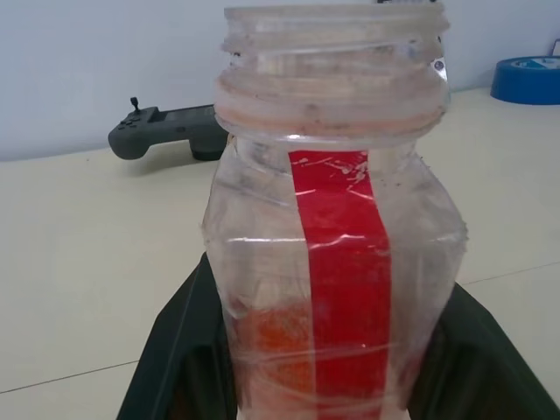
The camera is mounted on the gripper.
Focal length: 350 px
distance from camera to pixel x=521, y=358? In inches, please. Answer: It's about 2.4 inches away.
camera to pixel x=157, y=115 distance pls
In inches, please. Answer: Somewhere near 16.7 inches.
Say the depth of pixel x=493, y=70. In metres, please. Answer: Approximately 0.579 metres.
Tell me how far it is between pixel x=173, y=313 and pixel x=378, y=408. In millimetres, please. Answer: Somewhere around 43 millimetres.
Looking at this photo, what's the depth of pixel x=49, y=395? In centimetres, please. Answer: Maybe 17.5 centimetres.
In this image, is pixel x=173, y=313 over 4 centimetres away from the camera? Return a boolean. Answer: true
